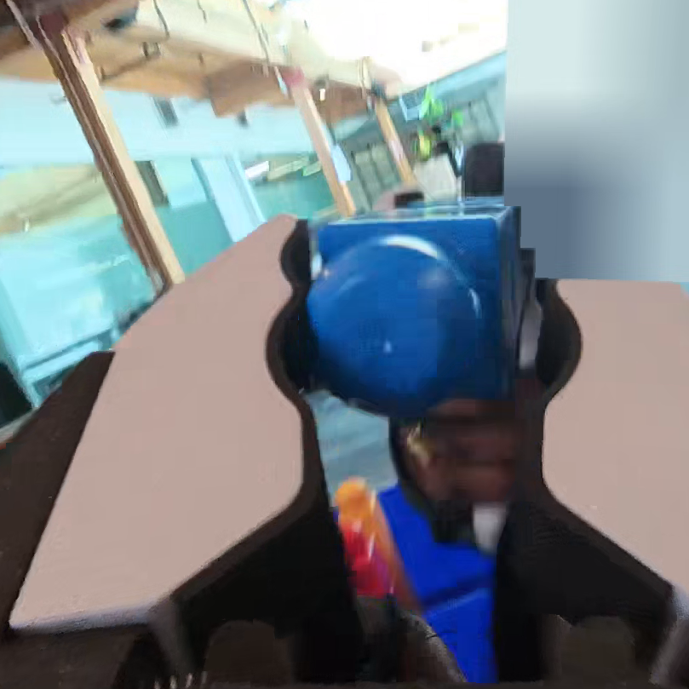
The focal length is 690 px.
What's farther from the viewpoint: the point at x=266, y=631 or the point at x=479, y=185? the point at x=479, y=185
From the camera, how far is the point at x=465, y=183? 329 mm
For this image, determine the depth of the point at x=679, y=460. 74 mm
